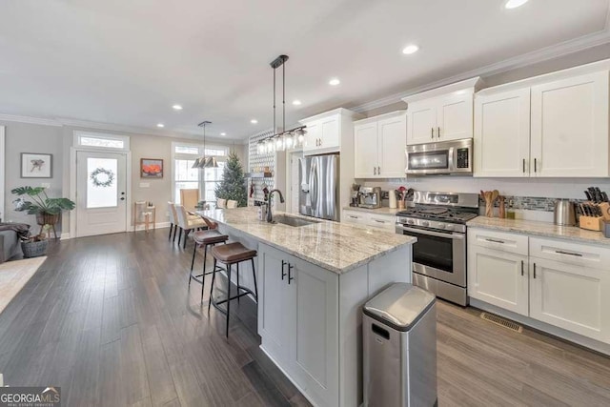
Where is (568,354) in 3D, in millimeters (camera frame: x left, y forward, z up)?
(-2083, 1955, -1190)

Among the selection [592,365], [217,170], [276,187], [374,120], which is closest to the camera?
[592,365]

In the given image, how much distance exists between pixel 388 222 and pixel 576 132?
1.95m

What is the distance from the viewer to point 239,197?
23.9ft

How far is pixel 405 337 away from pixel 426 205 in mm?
2646

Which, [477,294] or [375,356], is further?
[477,294]

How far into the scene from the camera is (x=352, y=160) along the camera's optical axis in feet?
13.7

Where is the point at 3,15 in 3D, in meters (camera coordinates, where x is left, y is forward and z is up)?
(2.47, 2.03, 1.54)

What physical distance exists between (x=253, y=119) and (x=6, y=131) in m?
4.95

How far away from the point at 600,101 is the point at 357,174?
264cm

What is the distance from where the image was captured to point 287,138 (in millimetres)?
2811

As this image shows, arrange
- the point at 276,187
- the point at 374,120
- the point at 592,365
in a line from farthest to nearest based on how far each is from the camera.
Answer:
the point at 276,187, the point at 374,120, the point at 592,365

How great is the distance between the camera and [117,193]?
6.19 meters

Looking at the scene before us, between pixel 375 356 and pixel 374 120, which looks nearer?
pixel 375 356

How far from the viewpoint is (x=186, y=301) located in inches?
110

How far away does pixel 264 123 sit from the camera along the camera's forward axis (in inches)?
230

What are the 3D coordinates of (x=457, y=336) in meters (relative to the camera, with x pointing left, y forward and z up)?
(-1.34, 2.17, -1.17)

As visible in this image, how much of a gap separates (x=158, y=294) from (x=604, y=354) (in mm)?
4227

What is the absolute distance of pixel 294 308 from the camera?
162 cm

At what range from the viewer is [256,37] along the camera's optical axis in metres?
2.32

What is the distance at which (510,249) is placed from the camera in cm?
233

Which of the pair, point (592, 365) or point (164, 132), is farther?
point (164, 132)

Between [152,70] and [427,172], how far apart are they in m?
3.65
